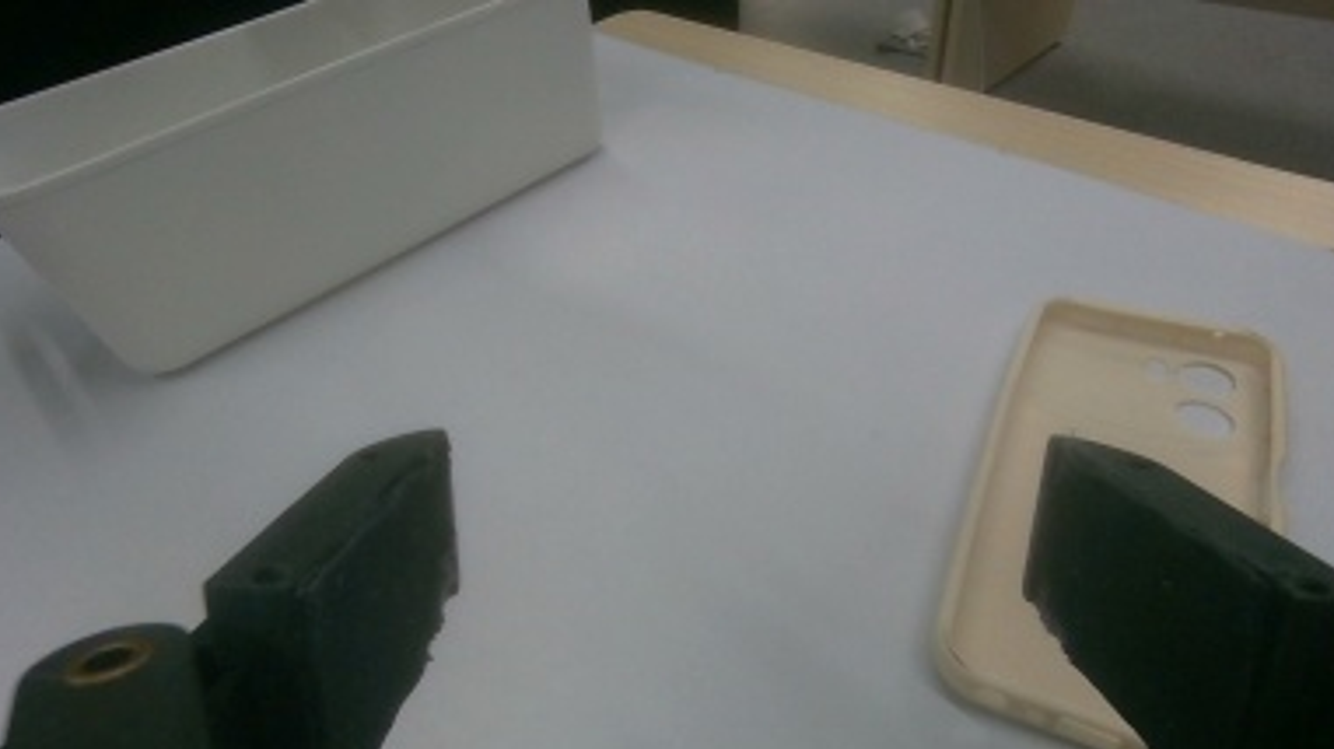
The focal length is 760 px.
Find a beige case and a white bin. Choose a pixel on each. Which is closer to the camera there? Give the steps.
Beige case: pixel (1143, 383), depth ≈ 26.3 cm
White bin: pixel (204, 180), depth ≈ 29.5 cm
Comparison: 26.3 < 29.5
Answer: beige case
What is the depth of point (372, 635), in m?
0.07
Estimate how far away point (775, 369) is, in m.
0.29
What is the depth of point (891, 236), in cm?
34.2
